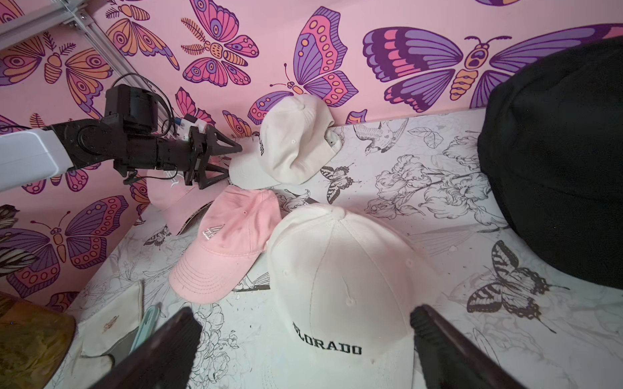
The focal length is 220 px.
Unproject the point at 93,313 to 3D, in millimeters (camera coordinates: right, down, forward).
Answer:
(-426, 218, 426)

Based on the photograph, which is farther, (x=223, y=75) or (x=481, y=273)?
(x=223, y=75)

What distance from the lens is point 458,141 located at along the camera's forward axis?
38.4 cm

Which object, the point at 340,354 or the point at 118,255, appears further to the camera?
the point at 118,255

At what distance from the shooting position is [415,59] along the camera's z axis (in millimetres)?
411

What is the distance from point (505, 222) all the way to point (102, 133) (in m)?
0.545

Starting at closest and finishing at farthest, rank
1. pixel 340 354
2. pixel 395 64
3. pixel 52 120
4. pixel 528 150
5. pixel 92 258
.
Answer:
pixel 340 354 < pixel 528 150 < pixel 395 64 < pixel 52 120 < pixel 92 258

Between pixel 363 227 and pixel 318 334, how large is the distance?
99 mm

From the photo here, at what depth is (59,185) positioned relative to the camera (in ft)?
1.641

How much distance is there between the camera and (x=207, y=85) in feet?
1.908

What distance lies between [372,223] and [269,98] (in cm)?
45.7

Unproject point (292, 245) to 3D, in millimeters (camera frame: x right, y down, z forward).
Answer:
(-19, 48, 225)

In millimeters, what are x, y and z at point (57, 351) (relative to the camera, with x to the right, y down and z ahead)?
(-446, 257, 381)

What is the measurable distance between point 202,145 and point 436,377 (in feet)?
1.422

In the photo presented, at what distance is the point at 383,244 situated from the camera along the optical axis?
197mm

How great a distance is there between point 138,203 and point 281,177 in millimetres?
501

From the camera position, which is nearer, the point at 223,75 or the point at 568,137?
the point at 568,137

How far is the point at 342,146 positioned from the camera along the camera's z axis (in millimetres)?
477

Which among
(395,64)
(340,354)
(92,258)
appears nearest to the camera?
(340,354)

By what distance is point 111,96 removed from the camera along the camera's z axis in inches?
13.82

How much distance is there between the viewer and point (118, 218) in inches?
23.85

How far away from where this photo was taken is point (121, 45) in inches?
22.19

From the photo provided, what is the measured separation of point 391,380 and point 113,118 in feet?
1.598
